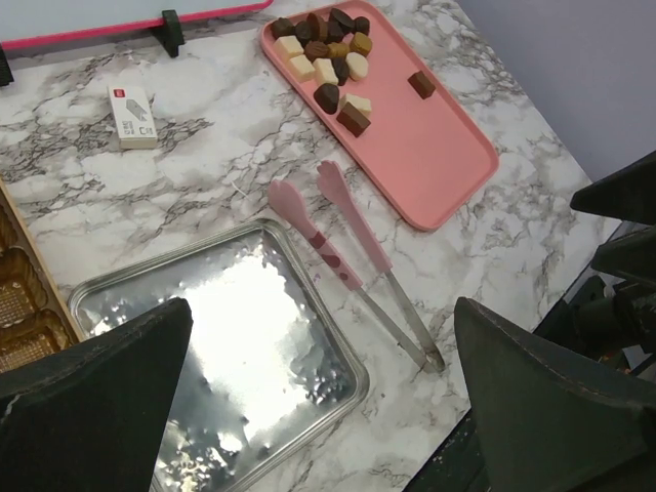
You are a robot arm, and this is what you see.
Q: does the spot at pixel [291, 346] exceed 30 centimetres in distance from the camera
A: Yep
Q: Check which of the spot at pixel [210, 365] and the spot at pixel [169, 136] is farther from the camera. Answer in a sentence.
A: The spot at pixel [169, 136] is farther.
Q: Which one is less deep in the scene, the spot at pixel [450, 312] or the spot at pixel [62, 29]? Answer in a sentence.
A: That's the spot at pixel [62, 29].
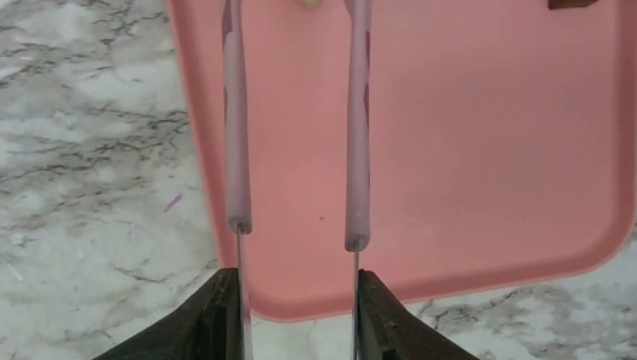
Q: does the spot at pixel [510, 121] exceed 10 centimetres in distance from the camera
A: Yep
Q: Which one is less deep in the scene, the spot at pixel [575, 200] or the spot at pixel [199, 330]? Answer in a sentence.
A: That's the spot at pixel [199, 330].
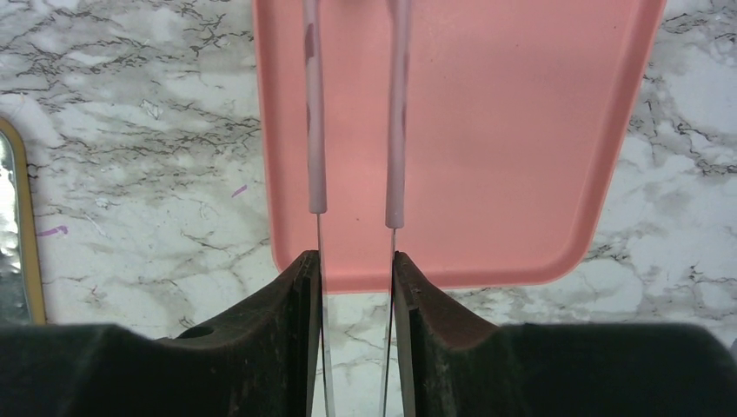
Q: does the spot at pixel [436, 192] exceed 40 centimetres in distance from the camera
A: Nope
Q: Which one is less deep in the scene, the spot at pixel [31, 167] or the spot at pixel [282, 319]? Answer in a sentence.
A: That's the spot at pixel [282, 319].
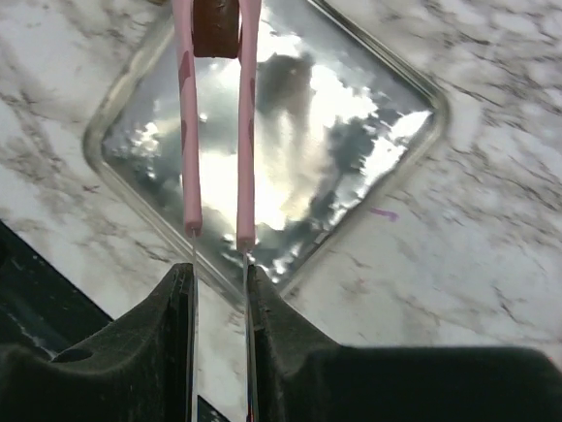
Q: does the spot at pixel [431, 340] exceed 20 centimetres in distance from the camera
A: Yep
